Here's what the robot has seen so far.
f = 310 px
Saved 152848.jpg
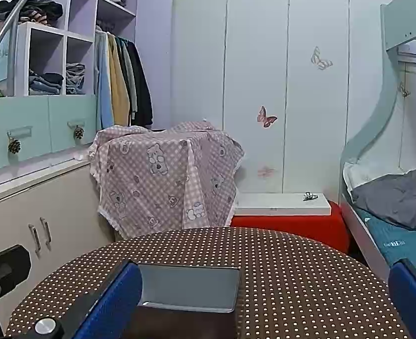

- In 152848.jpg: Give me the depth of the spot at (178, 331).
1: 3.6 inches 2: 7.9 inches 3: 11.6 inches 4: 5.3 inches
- 3: 11.6 inches
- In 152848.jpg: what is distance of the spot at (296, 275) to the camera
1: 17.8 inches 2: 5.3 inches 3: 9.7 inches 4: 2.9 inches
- 1: 17.8 inches
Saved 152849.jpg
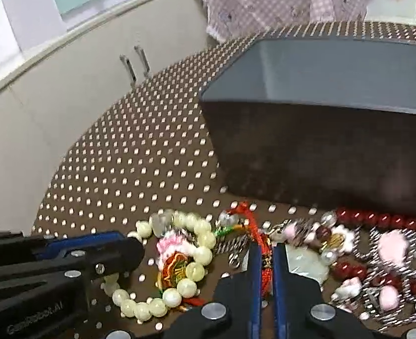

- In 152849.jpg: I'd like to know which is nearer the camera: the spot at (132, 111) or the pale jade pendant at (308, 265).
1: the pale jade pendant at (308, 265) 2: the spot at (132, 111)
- 1: the pale jade pendant at (308, 265)
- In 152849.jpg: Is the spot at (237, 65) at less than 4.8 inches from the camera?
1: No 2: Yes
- 1: No
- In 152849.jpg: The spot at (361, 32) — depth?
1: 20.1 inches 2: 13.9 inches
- 2: 13.9 inches
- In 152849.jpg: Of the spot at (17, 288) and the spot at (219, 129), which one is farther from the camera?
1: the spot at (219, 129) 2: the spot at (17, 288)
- 1: the spot at (219, 129)
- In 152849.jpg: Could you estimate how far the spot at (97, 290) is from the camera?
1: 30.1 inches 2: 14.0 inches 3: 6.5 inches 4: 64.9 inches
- 3: 6.5 inches
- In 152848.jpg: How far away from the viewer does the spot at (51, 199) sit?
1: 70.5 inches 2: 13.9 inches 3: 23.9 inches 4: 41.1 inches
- 4: 41.1 inches
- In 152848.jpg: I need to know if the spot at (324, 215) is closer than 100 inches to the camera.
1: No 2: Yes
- 2: Yes
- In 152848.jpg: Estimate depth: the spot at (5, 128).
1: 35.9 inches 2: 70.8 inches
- 1: 35.9 inches
